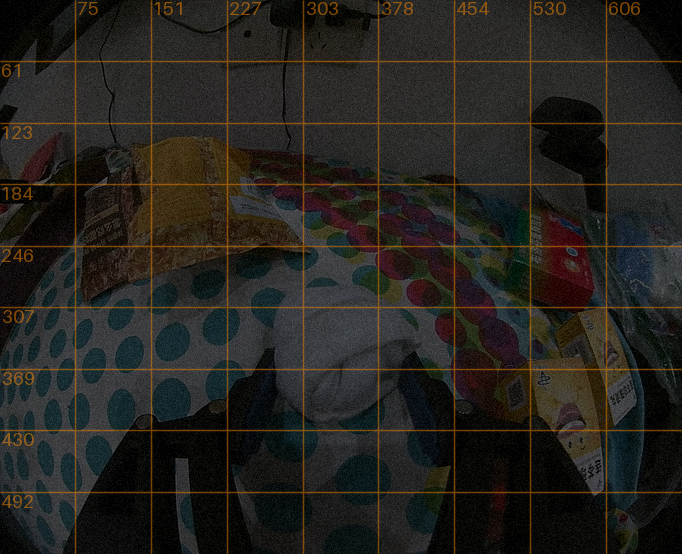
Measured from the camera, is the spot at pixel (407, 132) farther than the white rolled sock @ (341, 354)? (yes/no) yes
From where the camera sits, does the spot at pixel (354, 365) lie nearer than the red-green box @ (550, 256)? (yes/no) yes
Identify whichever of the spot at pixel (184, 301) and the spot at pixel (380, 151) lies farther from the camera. spot at pixel (380, 151)
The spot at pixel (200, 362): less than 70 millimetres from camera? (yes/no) no
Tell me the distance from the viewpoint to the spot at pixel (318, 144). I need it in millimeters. 279
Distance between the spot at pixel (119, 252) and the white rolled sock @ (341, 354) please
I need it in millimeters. 177
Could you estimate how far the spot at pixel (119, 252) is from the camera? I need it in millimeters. 139
